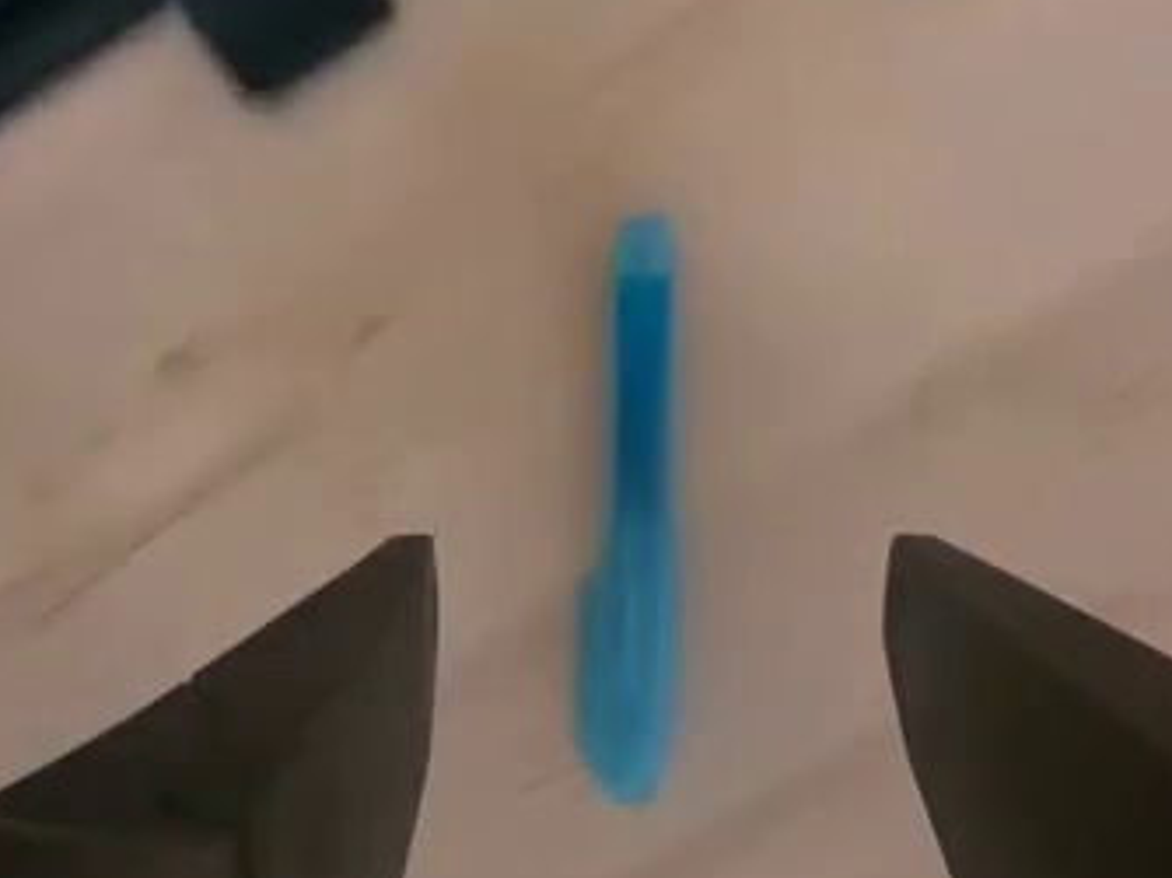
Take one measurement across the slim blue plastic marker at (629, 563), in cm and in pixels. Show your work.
Actual size ≈ 9.5 cm
Opposite edges: (629, 222), (629, 802)
Size in pixels = 802 − 222 = 580 px
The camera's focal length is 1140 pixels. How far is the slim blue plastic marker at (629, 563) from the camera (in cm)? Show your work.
Distance = focal length × actual size / size in pixels = 1140 × 9.5 / 580 = 18.7 cm
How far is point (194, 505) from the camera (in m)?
0.19
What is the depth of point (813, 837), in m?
0.19
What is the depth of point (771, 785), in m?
0.19
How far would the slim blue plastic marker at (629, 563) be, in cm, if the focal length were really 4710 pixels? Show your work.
Distance = focal length × actual size / size in pixels = 4710 × 9.5 / 580 = 77.1 cm
